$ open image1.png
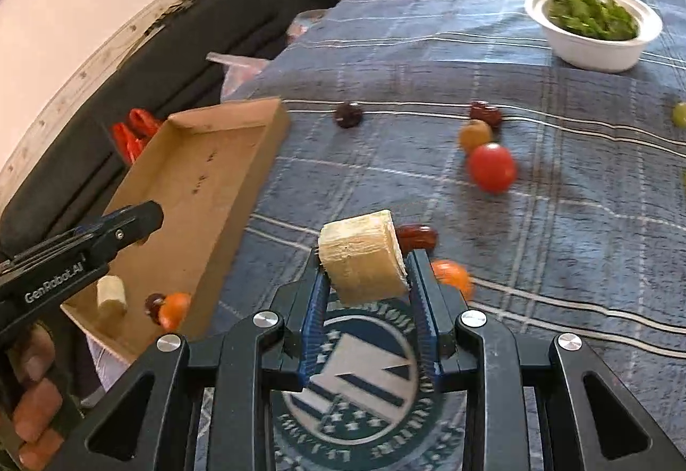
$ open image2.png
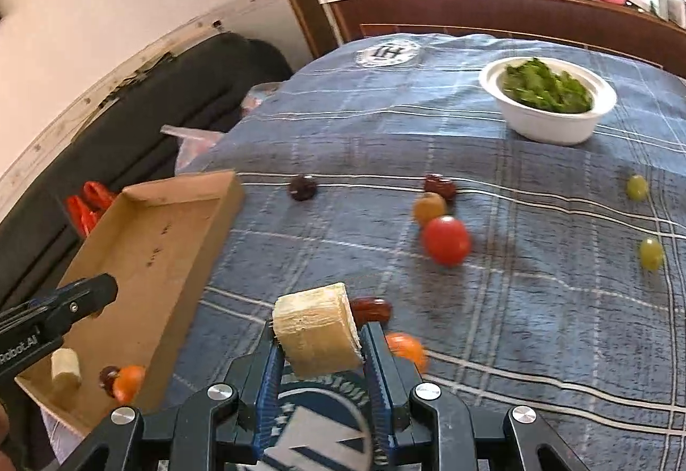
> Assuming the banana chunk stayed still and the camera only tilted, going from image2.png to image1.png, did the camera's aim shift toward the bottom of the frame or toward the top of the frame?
toward the bottom of the frame
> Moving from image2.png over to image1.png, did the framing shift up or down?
down
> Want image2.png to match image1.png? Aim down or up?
down
